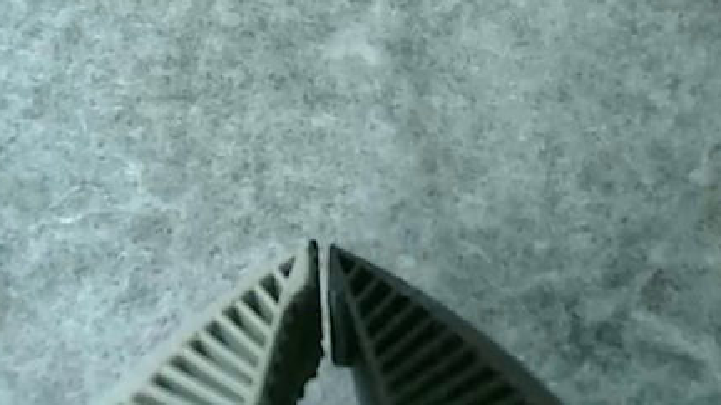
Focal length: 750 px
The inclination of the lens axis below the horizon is 79°.
